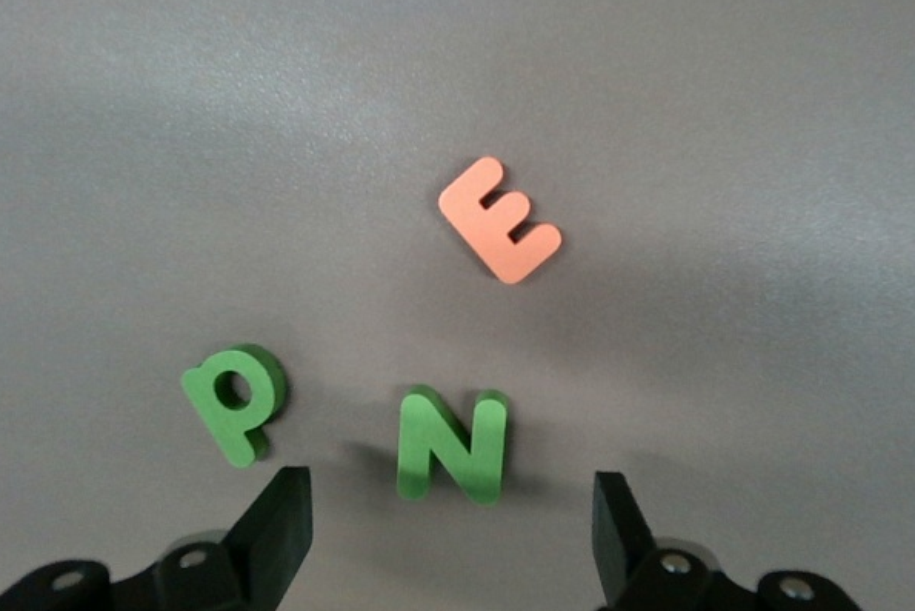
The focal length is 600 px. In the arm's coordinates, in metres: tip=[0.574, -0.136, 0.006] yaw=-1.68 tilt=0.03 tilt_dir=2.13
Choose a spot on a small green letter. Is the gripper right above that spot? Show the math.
Small green letter: pixel (232, 419)
Going straight down, the gripper lands at: (455, 487)
Offset right in the picture: about -0.062 m
Offset up in the picture: about 0.024 m
Picture right, in the arm's axes = (cos(yaw), sin(yaw)) = (cos(-1.68), sin(-1.68)) = (-0.109, -0.994)
Picture up, in the arm's axes = (-sin(yaw), cos(yaw)) = (0.994, -0.109)
Move = offset right * picture right + offset up * picture up = -0.062 * (-0.109, -0.994) + 0.024 * (0.994, -0.109) = (0.031, 0.059) m
Target = tip + move = (0.574, -0.136) + (0.031, 0.059) = (0.605, -0.077) m
Distance to move = sqrt(0.031^2 + 0.059^2) = 0.067 m
Lined up (within 0.02 m)? 0.067 >= 0.02, so no
